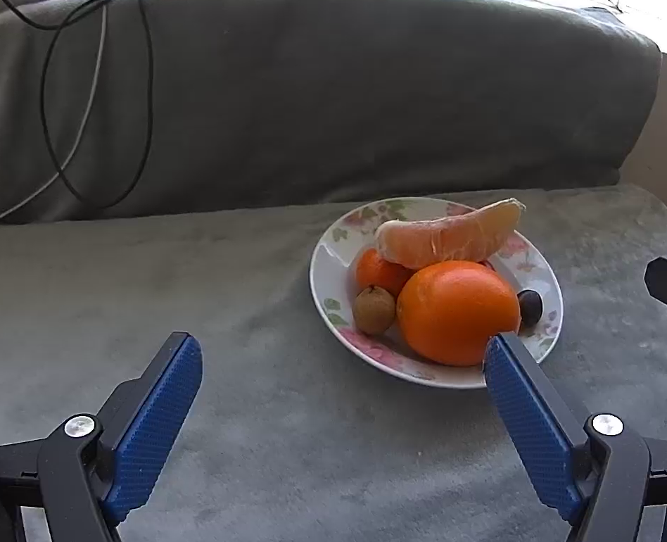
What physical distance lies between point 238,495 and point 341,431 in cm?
6.9

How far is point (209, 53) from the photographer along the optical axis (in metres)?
0.292

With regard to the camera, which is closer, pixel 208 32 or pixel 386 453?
pixel 386 453

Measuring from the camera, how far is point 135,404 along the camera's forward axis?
0.279 feet

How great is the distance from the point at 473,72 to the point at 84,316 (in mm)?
386

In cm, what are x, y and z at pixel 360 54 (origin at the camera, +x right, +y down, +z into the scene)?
(2.2, -17.7, 32.2)

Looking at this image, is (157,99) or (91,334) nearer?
(91,334)

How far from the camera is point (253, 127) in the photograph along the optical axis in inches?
13.68

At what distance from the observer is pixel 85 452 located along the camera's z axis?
7.0 centimetres

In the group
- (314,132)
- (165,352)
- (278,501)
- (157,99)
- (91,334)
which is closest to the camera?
(165,352)

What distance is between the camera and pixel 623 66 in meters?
0.366

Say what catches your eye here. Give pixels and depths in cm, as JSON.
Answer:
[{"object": "small tangerine", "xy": [377, 271], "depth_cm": 27.9}, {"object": "brown longan", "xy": [373, 310], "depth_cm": 25.5}, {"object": "blanket-covered backrest", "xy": [282, 91], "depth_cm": 33.1}, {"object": "peeled pomelo wedge", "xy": [451, 231], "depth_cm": 27.5}, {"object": "floral plate", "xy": [542, 278], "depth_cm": 29.7}]

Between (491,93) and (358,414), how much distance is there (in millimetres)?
315

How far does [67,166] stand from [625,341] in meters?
0.495

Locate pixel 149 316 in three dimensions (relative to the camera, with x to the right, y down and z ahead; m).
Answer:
(-0.128, 0.034, 0.283)

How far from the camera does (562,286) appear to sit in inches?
12.88

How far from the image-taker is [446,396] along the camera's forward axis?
255 millimetres

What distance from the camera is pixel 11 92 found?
261 mm
